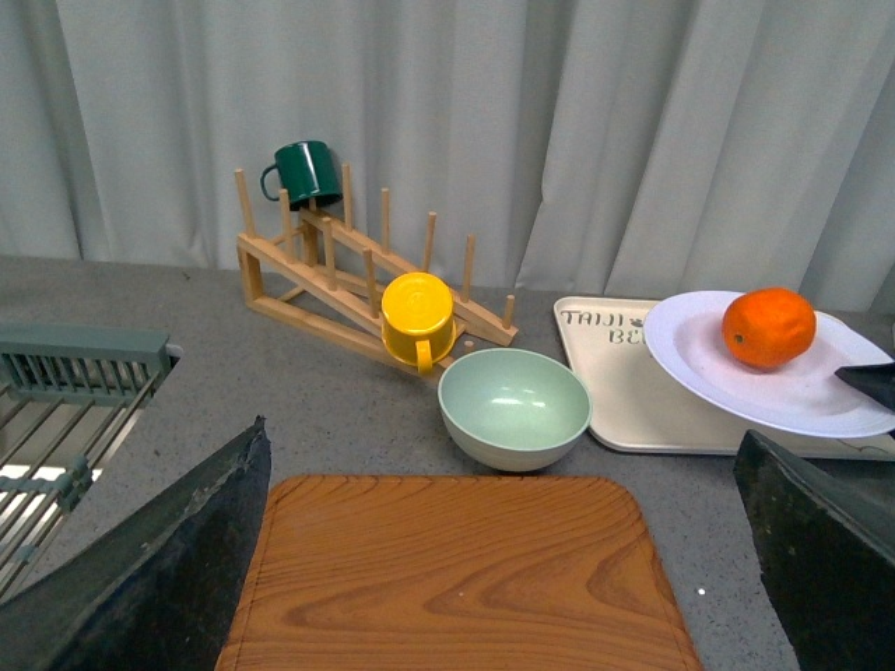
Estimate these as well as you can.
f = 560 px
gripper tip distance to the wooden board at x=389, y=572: 13.0 in
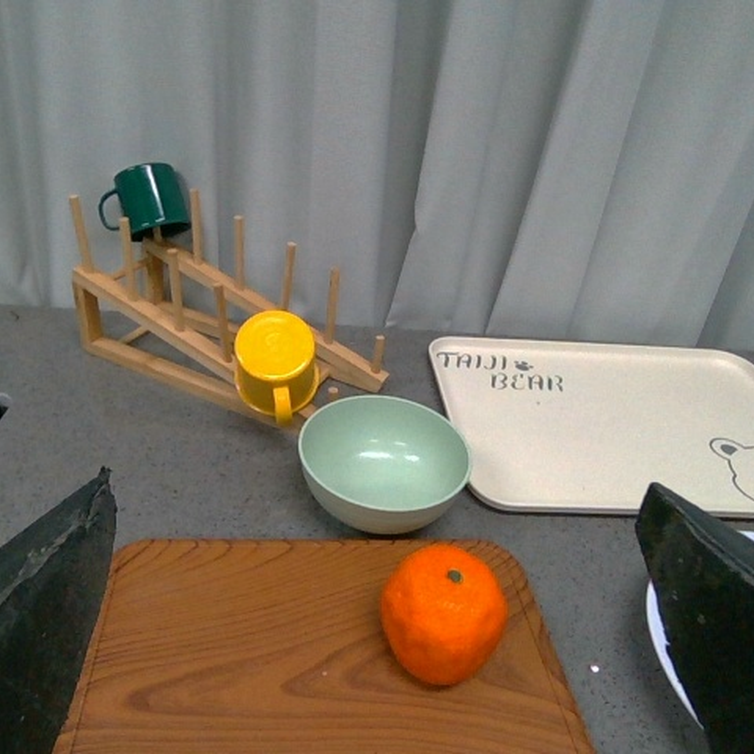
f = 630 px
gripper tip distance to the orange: 11.0 in
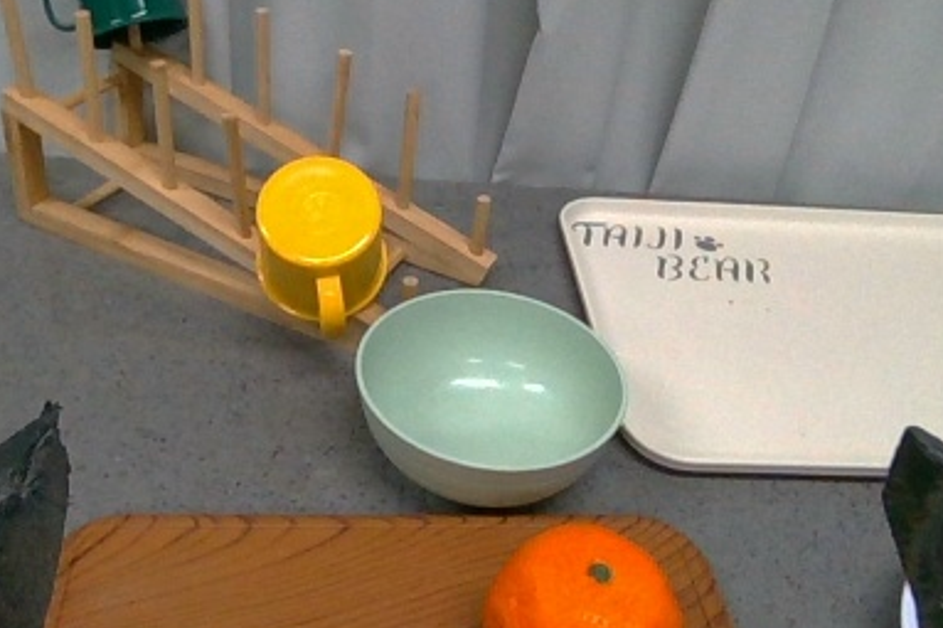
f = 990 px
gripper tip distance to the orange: 10.9 in
